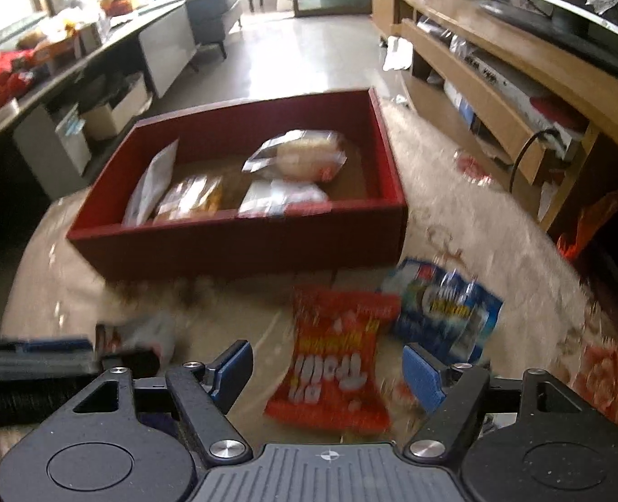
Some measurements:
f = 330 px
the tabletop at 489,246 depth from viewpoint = 10.2 in.
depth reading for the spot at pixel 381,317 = 8.1 in.
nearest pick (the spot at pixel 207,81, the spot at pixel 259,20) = The spot at pixel 207,81.
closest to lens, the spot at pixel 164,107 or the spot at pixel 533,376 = The spot at pixel 533,376.
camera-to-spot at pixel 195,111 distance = 13.2 in.
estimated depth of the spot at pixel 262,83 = 48.0 in.
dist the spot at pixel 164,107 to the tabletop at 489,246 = 52.3 in.
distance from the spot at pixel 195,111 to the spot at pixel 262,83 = 40.2 in.
